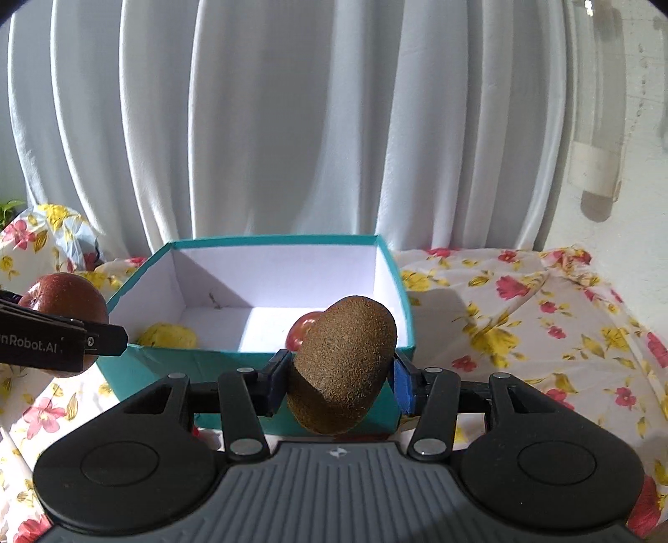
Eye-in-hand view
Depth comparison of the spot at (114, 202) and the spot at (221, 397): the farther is the spot at (114, 202).
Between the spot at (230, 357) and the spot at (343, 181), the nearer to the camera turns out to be the spot at (230, 357).
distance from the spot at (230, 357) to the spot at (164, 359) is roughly 6 centimeters
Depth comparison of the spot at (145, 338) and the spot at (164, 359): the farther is the spot at (145, 338).
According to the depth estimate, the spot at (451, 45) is 38 centimeters from the camera.
